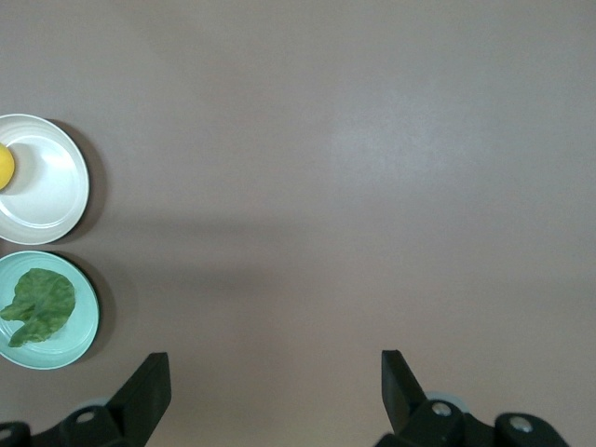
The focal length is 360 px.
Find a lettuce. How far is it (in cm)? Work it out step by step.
Location: (40, 304)
Edges: (14, 297), (61, 326)
Apparent span = sqrt((61 - 14)^2 + (326 - 297)^2) = 55 px
True span: about 8.8 cm
Depth = focal length * true span / apparent span = 360 * 8.8 / 55 = 57.6 cm
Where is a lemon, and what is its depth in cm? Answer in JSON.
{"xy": [5, 168], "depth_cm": 52.3}
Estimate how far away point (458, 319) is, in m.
0.568
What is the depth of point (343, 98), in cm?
53.2
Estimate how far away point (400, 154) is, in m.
0.539
